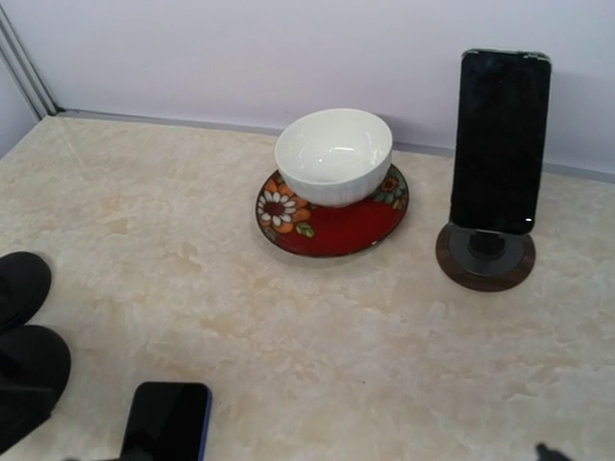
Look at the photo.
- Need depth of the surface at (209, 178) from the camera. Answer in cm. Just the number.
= 59.3
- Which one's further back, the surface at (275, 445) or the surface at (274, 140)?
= surface at (274, 140)
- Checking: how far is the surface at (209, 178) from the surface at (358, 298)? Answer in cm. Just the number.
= 25.7
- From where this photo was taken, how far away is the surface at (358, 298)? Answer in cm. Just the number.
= 44.2
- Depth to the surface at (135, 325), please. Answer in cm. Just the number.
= 46.2
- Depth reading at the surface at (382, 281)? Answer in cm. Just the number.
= 44.9
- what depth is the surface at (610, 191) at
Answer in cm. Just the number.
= 47.1
